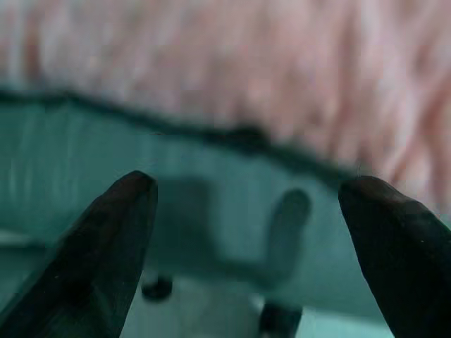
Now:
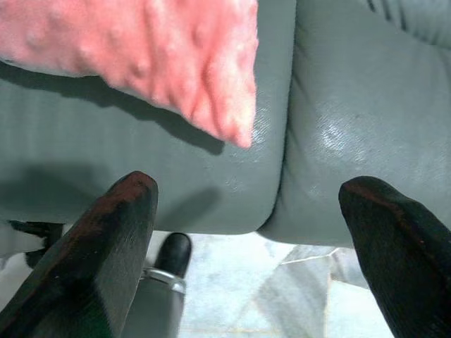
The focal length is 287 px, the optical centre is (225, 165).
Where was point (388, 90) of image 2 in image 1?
out of view
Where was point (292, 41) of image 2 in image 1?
out of view
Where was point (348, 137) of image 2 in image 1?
out of view
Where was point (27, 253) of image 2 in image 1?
[141, 287]
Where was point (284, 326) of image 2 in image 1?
out of view
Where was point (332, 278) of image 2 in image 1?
out of view
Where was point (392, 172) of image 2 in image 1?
out of view
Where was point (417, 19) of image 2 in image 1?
out of view
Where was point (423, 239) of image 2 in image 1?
on the gripper
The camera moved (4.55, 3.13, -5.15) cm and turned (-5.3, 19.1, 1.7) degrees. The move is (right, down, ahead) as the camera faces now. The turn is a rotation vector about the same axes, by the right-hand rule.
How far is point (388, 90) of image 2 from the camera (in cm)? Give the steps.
In image 1: out of view, so can't triangulate
Estimated depth ≈ 24.8 cm
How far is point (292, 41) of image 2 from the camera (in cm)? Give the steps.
In image 1: out of view, so can't triangulate
Estimated depth ≈ 24.4 cm
